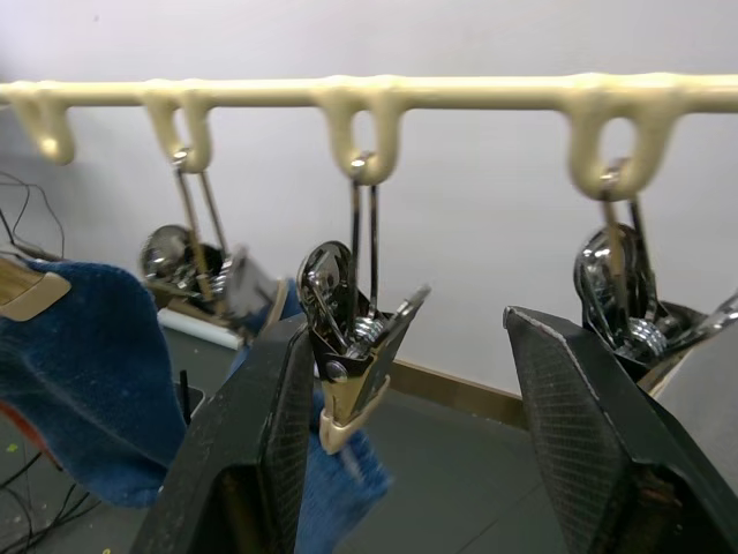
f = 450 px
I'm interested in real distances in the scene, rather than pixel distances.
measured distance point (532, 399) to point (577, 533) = 1 inch
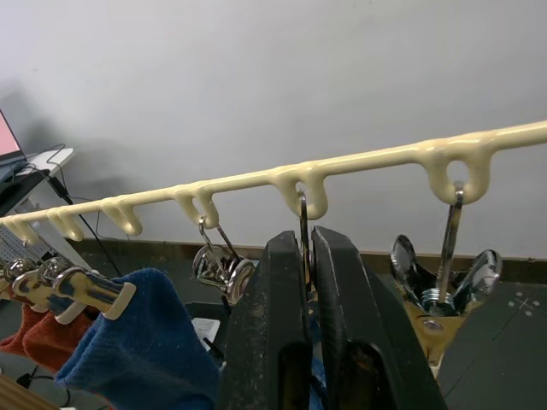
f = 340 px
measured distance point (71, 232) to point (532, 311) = 45 inches
